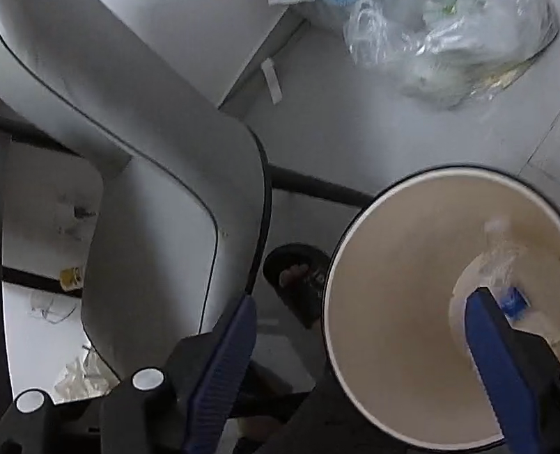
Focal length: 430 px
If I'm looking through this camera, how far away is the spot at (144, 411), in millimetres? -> 77 millimetres.
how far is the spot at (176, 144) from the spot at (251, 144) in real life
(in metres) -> 0.159 metres.
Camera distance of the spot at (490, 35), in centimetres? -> 56.7 centimetres.
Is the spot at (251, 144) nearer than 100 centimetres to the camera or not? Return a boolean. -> True
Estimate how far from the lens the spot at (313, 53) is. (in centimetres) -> 110.3 centimetres.
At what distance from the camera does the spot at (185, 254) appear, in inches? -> 21.4 inches.
